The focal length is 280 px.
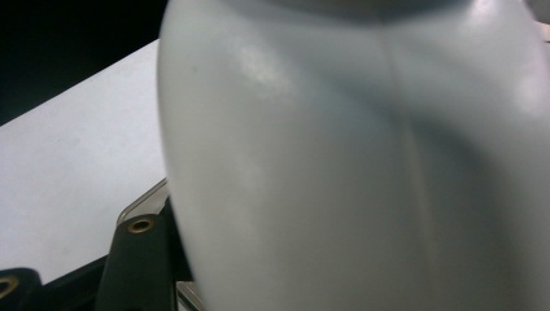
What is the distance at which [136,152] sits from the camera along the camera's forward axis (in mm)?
285

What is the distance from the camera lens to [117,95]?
33.9 cm

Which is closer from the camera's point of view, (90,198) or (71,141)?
(90,198)

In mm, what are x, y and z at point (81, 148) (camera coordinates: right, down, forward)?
(-200, -7, 290)

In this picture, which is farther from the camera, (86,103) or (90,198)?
(86,103)

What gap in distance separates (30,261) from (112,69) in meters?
0.246

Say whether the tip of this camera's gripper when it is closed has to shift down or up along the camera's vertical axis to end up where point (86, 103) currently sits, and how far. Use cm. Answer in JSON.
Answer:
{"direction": "up", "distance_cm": 6.8}

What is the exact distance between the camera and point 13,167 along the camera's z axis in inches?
10.91

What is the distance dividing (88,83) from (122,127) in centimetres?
10.3

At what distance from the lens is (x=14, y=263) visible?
0.222 m

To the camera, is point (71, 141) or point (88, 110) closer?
point (71, 141)

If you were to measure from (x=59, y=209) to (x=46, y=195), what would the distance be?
0.080 feet

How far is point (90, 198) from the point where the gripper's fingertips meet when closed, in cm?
22.9

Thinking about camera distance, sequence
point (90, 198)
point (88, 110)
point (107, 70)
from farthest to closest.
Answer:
point (107, 70)
point (88, 110)
point (90, 198)

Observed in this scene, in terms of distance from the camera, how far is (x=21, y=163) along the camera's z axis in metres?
0.280

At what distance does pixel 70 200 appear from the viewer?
254 mm

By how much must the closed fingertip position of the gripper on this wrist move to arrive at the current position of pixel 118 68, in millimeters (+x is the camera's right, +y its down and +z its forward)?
(-214, -122, 257)

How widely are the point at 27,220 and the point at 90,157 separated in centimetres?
7.3

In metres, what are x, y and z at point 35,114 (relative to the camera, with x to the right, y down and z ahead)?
(-0.275, -0.047, 0.322)

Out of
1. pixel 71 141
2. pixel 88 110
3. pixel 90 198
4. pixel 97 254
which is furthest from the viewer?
pixel 88 110

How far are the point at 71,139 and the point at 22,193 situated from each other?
6.8cm

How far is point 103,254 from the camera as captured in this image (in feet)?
0.734

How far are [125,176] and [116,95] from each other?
0.127m

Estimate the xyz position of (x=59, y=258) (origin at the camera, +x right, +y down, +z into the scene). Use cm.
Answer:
(-17.2, 8.3, 22.3)

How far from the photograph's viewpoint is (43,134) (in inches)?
11.95

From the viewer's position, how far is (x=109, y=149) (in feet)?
0.945
